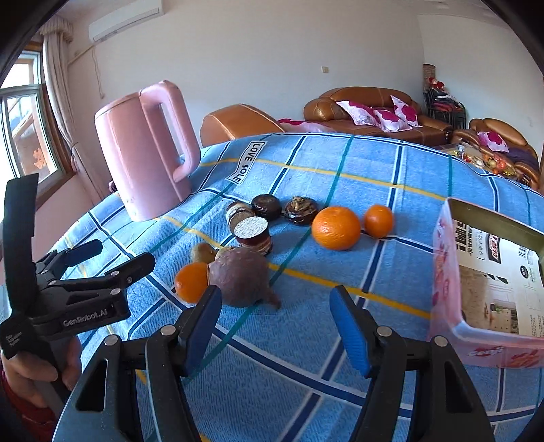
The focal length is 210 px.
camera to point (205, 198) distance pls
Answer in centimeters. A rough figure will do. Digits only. 30
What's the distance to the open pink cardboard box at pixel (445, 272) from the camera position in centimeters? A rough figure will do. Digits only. 11
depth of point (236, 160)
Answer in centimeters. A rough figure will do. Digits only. 35
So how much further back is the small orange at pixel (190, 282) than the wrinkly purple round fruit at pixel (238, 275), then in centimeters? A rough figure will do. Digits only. 2
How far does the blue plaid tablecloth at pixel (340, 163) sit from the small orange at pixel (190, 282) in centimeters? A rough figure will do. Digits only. 24
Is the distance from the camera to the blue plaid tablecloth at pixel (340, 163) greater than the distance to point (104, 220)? no
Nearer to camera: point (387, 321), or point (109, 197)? point (387, 321)
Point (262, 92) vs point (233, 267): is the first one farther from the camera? yes
